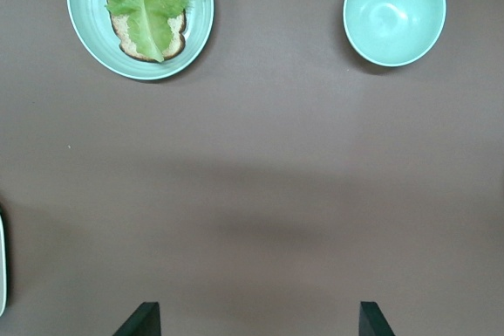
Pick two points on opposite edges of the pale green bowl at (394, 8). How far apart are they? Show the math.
Real size ~ 13.2 cm
Edges: (343, 17), (445, 17)
Apparent size = 445 - 343 = 102 px
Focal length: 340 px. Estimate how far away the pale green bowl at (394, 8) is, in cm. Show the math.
Depth = focal length * real size / apparent size = 340 * 13.2 / 102 = 44.0 cm
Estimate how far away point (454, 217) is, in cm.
54.8
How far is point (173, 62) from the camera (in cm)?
48.0
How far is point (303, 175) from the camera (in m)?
0.531
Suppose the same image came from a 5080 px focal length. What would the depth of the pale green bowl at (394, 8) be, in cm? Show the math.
Depth = focal length * real size / apparent size = 5080 * 13.2 / 102 = 657.4 cm
